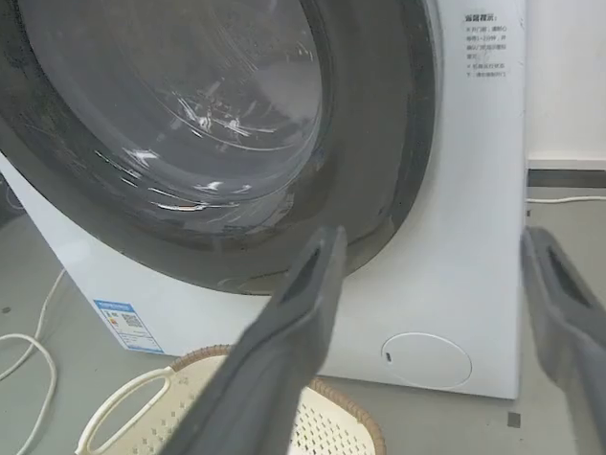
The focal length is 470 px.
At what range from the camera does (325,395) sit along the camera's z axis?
50.1cm

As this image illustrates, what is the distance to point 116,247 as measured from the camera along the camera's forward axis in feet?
1.93

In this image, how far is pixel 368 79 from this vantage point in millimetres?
329

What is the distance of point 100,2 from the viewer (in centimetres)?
48.7

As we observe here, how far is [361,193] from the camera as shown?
15.30 inches

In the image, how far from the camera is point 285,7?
1.307 feet

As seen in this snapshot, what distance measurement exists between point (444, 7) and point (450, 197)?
16.3cm

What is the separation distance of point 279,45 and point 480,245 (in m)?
0.26

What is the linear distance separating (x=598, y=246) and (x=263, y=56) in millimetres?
675

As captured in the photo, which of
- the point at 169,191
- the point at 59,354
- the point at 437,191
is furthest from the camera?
the point at 59,354

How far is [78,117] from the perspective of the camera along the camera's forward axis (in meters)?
0.54

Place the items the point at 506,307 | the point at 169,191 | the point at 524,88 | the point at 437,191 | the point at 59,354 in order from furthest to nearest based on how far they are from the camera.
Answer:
the point at 59,354, the point at 169,191, the point at 506,307, the point at 437,191, the point at 524,88

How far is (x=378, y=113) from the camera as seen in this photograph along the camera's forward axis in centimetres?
33.8

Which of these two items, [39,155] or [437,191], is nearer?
[437,191]

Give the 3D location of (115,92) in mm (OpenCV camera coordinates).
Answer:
(-196, -145, 555)

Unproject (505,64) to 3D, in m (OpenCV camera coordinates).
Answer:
(0.144, -0.120, 0.317)

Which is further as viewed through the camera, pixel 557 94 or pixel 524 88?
pixel 557 94

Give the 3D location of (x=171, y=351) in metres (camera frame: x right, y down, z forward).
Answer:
(-0.192, 0.185, 0.777)

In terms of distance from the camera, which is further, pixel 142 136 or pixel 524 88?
pixel 142 136

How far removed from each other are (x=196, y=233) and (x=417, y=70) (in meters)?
0.30

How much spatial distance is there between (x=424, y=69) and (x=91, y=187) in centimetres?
39.5

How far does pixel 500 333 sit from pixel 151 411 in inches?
15.78

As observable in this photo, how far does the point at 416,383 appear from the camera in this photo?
1.987ft
